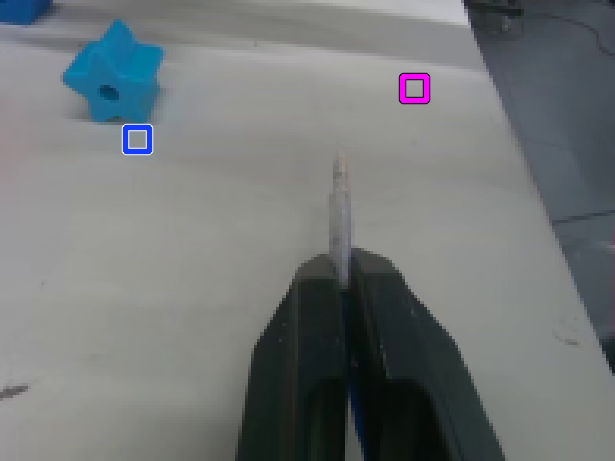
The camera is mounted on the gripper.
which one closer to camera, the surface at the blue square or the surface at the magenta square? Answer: the surface at the blue square
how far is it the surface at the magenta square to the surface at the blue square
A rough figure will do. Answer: 144 millimetres
